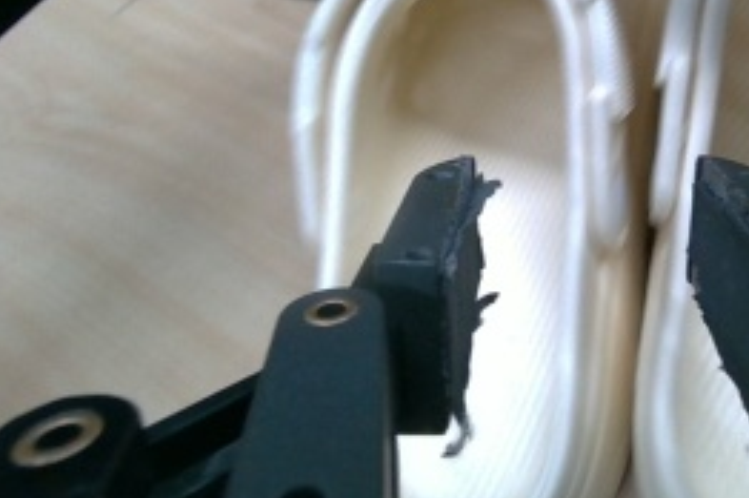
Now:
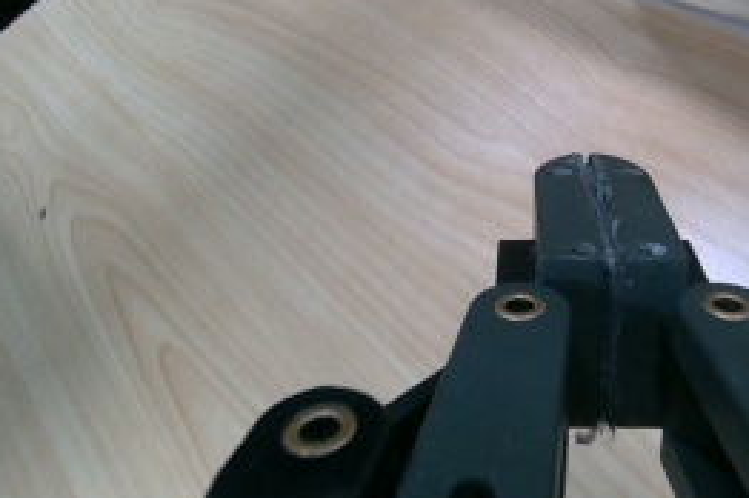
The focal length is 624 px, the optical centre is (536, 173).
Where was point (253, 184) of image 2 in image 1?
[113, 324]
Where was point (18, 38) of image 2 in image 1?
out of view
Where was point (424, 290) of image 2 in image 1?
hidden
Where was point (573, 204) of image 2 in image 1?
on the gripper
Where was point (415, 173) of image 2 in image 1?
[269, 296]
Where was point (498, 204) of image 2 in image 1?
hidden
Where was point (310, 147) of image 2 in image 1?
[168, 281]
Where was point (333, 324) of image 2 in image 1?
hidden
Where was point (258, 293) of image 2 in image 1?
hidden
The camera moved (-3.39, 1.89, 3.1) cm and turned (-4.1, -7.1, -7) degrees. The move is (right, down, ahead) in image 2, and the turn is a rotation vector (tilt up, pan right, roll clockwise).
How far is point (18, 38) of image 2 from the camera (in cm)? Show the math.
In image 1: out of view, so can't triangulate
Depth by eye ≈ 34.6 cm
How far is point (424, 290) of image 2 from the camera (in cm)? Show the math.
In image 1: hidden, so can't triangulate
Depth by eye ≈ 20.0 cm
